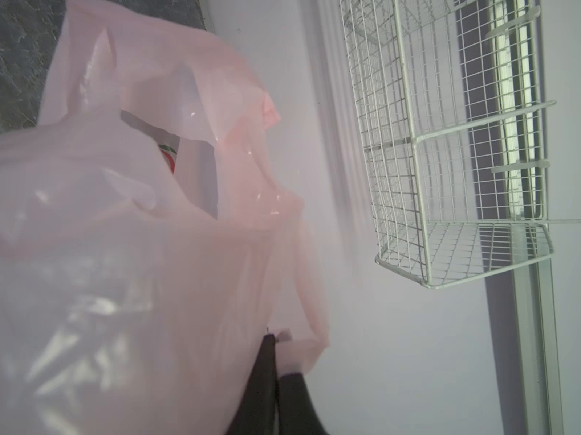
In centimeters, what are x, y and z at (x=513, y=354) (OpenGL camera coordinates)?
(26.8, -15.5, -32.2)

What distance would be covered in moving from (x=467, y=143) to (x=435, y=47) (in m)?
0.111

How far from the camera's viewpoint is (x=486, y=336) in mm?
331

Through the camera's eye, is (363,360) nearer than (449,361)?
No

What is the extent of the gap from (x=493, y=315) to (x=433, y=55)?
0.302 metres

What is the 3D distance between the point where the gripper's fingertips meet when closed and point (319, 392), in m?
0.446

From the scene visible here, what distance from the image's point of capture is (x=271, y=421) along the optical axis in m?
0.061

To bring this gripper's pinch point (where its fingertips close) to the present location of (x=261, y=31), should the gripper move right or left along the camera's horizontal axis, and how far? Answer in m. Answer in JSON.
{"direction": "left", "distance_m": 0.042}

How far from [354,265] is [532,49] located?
29.5 cm

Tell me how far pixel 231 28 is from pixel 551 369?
612 mm

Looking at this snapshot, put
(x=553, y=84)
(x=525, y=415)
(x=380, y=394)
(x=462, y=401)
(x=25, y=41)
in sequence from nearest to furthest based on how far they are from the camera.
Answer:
(x=25, y=41) < (x=553, y=84) < (x=525, y=415) < (x=462, y=401) < (x=380, y=394)

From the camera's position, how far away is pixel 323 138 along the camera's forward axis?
37.6cm

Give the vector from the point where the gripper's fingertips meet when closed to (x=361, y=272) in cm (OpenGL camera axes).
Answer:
(11.4, -2.9, -29.1)

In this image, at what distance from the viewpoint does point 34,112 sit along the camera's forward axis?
0.221 metres

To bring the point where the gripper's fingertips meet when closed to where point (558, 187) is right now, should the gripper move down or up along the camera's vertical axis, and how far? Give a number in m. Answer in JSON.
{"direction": "up", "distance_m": 0.078}

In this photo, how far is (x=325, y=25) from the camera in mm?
347

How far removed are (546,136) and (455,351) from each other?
26.1 centimetres

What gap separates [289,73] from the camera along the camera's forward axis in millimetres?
382

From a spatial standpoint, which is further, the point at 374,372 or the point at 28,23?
the point at 374,372

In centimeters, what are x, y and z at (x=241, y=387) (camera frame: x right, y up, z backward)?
(-1.8, -5.6, -8.6)

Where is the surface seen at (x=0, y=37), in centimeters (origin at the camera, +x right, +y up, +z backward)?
(-27.4, 15.8, -20.5)

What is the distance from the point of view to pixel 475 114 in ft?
0.964

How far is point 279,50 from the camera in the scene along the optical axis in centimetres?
38.2

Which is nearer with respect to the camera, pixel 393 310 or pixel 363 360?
pixel 393 310

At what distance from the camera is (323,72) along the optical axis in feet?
1.179

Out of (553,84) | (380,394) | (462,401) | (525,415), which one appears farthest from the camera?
(380,394)

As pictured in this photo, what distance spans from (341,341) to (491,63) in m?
0.400
